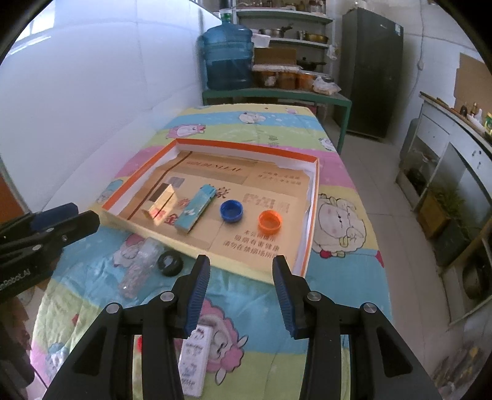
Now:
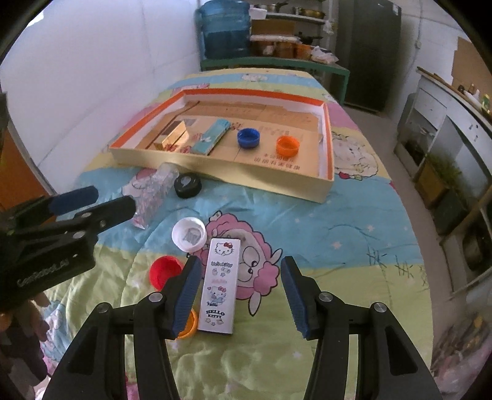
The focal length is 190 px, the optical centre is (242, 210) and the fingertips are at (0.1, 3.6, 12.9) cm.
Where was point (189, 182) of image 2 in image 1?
[171, 263]
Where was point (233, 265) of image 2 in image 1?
[204, 348]
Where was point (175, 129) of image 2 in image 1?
[162, 194]
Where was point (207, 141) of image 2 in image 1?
[191, 214]
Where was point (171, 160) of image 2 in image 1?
[155, 237]
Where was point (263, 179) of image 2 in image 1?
[240, 264]
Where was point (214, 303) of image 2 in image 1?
[187, 374]
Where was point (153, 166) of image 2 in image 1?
[140, 235]
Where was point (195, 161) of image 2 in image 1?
[177, 241]
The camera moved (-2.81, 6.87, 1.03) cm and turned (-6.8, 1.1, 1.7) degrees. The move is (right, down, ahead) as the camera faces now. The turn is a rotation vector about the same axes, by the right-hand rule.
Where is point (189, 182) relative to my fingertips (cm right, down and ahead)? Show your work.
Match in image 1: (171, 263)
Lens distortion: too large to triangulate
Depth by eye ≈ 19.4 cm
Right of the camera = (x - centre x) × depth / focal length = (189 - 242) × 19.4 / 190 = -5.4 cm
Down from the camera = (y - centre y) × depth / focal length = (182 - 210) × 19.4 / 190 = -2.9 cm
From the fingertips = (right, down, depth) - fingertips = (-5.4, -2.9, 19.4) - (0.1, 3.6, 12.9) = (-5.5, -6.5, 6.5) cm
If I closed now, would that point be between the fingertips? no
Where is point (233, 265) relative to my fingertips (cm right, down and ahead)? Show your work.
Match in image 1: (204, 348)
Lens distortion: too large to triangulate
Depth by eye ≈ 14.1 cm
Right of the camera = (x - centre x) × depth / focal length = (233 - 242) × 14.1 / 190 = -0.7 cm
Down from the camera = (y - centre y) × depth / focal length = (265 - 210) × 14.1 / 190 = 4.1 cm
From the fingertips = (right, down, depth) - fingertips = (-0.7, 4.1, 14.1) - (0.1, 3.6, 12.9) = (-0.8, 0.5, 1.2) cm
If I closed now, would that point be between the fingertips? maybe
